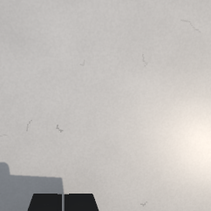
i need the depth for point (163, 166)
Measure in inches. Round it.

4 inches

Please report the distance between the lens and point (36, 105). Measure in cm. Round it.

10 centimeters

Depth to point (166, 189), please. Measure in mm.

113 millimeters

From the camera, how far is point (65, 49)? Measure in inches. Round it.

4 inches

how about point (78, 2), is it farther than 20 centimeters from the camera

no

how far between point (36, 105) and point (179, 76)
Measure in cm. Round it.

5 centimeters

